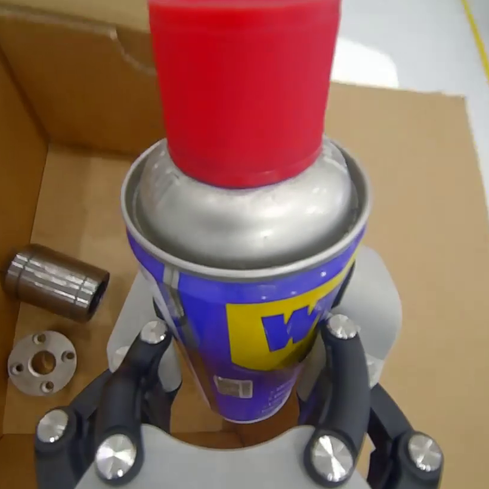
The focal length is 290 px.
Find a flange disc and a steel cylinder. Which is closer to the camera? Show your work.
Flange disc: pixel (41, 361), depth ≈ 25.8 cm
Steel cylinder: pixel (54, 282), depth ≈ 23.2 cm
Depths: 23.2 < 25.8
Closer to the camera: steel cylinder
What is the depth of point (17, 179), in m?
0.23
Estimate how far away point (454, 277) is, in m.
0.18
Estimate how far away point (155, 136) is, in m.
0.28
